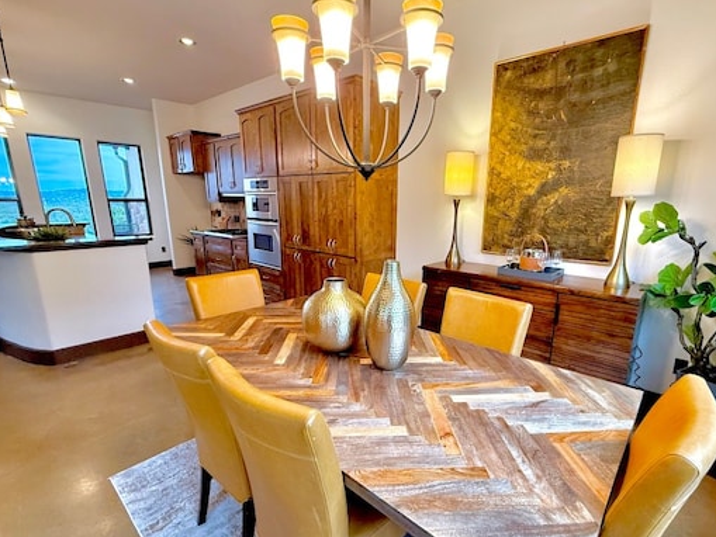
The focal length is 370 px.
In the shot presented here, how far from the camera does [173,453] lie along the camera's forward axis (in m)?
2.12

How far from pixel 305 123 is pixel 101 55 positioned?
8.90ft

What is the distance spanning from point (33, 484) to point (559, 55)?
12.9 ft

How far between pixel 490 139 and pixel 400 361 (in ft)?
7.28

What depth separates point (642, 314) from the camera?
2.19 m

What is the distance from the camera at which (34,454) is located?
2156 millimetres

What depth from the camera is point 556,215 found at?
2.59 metres

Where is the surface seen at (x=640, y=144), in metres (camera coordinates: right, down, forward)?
(1.59, -0.69, 2.00)

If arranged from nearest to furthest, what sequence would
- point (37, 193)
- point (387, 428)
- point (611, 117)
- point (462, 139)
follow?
point (387, 428)
point (611, 117)
point (462, 139)
point (37, 193)

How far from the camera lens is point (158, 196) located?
7.59 metres

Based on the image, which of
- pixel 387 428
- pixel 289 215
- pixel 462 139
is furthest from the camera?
pixel 289 215

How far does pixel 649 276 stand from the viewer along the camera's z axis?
2.26 meters

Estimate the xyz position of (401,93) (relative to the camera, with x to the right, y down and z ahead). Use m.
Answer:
(0.42, -1.59, 3.50)

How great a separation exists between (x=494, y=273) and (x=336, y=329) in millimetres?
1622

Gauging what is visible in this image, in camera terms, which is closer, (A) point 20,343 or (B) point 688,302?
(B) point 688,302

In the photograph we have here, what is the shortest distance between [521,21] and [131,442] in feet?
12.3

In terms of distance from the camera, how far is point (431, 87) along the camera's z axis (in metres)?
1.62

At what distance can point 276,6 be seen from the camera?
324 cm

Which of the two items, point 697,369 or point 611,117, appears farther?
point 611,117

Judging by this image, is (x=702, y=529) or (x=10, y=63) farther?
(x=10, y=63)

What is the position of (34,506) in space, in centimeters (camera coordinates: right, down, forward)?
(-147, 110, 178)

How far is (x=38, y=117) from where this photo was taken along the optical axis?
6.37 m

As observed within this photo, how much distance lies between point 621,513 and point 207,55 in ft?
17.0
